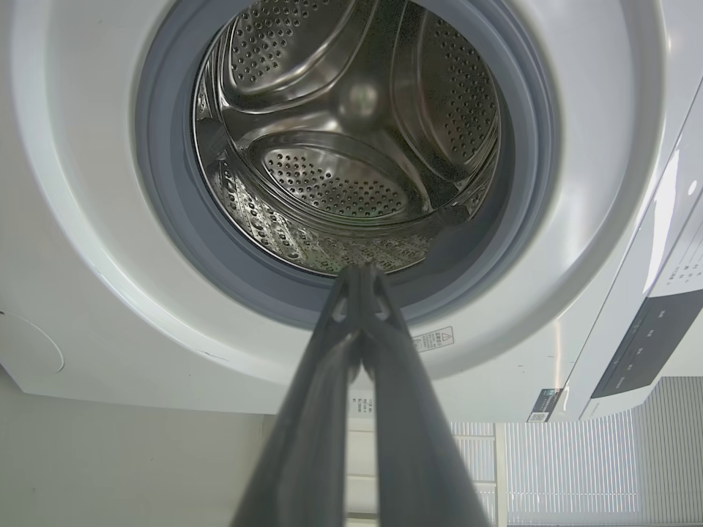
estimated 3D distance, the surface at (x=411, y=312) to the surface at (x=561, y=296) - 14.4 cm
the surface at (x=511, y=54) camera depth - 23.9 cm
proximity winner the surface at (x=561, y=296) vs the surface at (x=149, y=480) - the surface at (x=561, y=296)
the surface at (x=216, y=431) range from camera - 113.9 cm
